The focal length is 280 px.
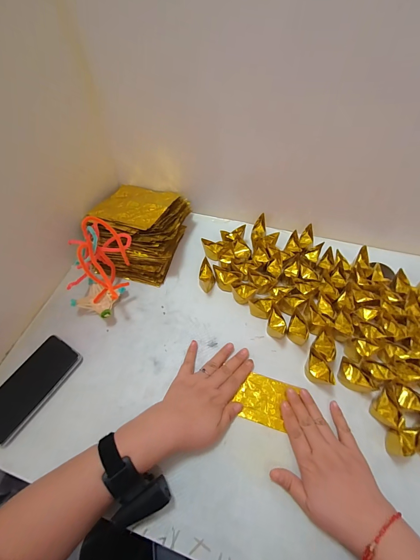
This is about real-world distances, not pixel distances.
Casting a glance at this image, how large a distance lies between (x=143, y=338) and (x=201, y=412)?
0.169 meters

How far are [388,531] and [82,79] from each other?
74.8 cm

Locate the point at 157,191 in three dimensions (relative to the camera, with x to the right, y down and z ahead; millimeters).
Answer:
(-123, -204, 638)

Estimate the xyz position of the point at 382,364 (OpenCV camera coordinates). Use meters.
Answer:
(0.268, 0.131, 0.444)

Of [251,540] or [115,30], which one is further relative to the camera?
[115,30]

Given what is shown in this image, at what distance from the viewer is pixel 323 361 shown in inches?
17.61

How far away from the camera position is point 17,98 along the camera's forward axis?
0.378 metres

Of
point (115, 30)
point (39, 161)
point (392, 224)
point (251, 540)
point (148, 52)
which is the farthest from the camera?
point (392, 224)

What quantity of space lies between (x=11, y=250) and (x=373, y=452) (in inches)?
23.62

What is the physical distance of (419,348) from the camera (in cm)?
45.9

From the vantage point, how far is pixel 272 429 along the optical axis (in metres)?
0.421

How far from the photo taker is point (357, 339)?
1.548 feet

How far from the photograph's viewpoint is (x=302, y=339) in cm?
47.4

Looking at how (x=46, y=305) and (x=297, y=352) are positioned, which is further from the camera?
(x=46, y=305)

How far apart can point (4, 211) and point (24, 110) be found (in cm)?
15.1

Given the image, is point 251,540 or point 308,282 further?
point 308,282

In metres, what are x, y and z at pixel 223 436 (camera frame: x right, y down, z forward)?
(0.019, 0.224, 0.405)

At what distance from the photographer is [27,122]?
39.7 cm

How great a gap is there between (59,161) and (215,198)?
1.103 ft

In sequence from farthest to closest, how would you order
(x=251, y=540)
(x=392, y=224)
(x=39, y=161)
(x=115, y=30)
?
1. (x=392, y=224)
2. (x=115, y=30)
3. (x=39, y=161)
4. (x=251, y=540)

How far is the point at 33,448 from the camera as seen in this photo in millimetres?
408

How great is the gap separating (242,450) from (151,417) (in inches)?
5.56

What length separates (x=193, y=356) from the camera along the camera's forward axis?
1.537ft
